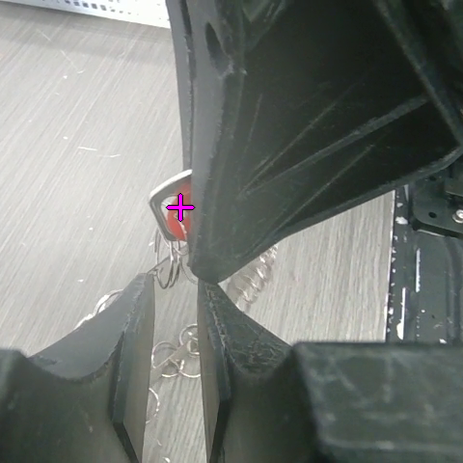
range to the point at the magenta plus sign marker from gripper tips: 0.041 m
